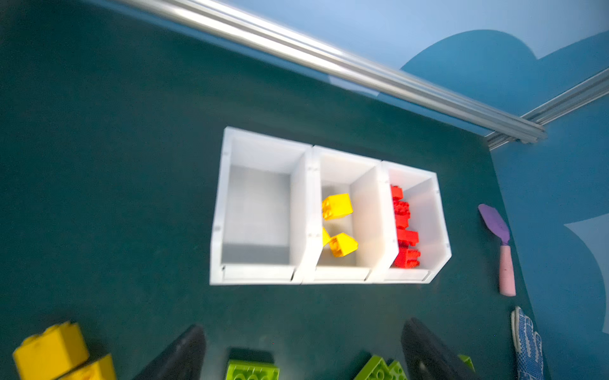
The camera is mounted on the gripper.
Say how far the tool tip is from the small yellow lego at pixel column 343, row 244.
~25.3 cm.

